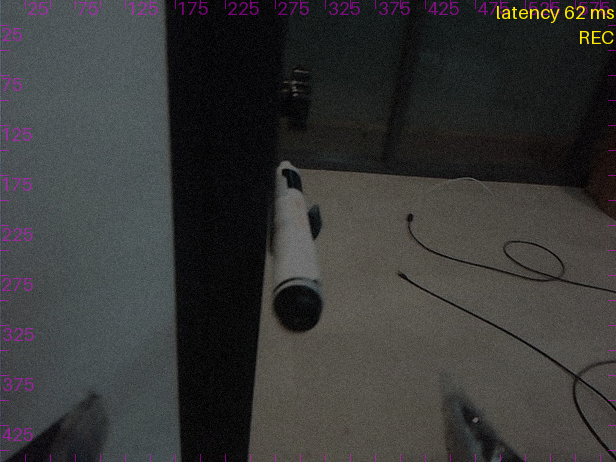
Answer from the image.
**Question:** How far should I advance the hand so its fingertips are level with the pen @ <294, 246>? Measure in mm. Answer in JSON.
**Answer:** {"estimate_mm": 66}

